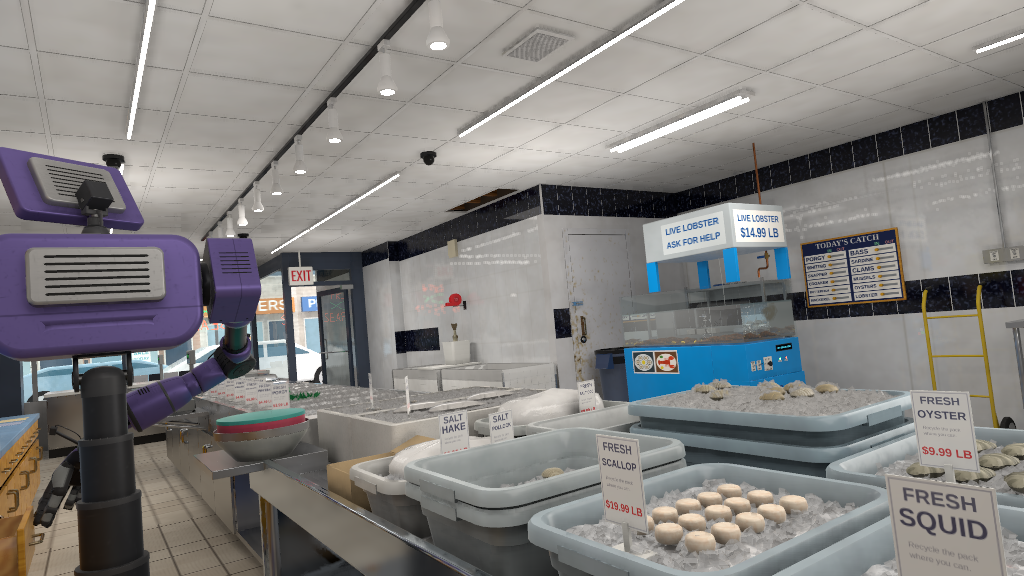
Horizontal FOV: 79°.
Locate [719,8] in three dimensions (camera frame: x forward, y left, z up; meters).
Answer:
(2.760, -0.918, 1.236)

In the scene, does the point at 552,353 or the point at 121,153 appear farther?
the point at 552,353

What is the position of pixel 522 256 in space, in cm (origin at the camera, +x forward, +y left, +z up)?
(614.3, -10.3, 31.0)

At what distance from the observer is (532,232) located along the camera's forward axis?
5.99 meters

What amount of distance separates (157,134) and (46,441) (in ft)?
24.32

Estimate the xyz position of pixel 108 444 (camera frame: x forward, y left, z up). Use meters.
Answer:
(1.676, 1.084, -0.420)

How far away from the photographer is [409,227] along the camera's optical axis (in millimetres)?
7608

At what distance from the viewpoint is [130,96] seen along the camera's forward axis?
3.11m

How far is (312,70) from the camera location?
9.872 feet

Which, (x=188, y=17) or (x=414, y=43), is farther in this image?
(x=414, y=43)

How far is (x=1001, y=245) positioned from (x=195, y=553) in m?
5.72

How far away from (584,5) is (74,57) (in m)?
2.18

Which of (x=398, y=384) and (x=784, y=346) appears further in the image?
(x=398, y=384)

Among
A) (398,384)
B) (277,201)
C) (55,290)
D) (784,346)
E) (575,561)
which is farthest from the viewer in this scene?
(398,384)

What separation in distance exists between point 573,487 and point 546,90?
285.5 cm

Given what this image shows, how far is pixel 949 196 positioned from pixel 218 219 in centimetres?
635.7

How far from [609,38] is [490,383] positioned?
3.40 metres

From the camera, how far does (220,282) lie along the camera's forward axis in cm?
183.5

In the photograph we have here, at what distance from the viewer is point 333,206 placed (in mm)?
6053

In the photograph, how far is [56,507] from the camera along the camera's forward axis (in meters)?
2.06

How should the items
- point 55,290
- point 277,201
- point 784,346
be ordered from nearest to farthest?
1. point 55,290
2. point 784,346
3. point 277,201

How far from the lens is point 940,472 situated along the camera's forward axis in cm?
107.4

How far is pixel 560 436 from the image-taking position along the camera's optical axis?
155.3 cm
